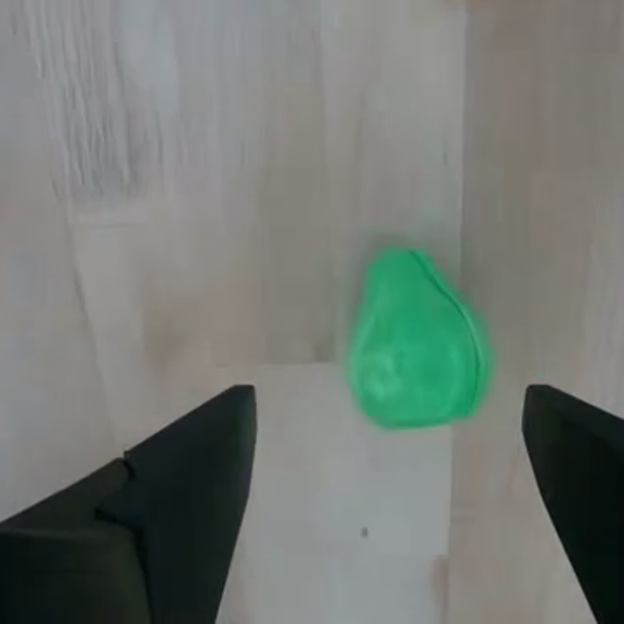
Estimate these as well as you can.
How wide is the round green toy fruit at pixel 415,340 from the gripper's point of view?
4.3 centimetres

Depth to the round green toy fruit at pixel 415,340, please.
17.2 centimetres

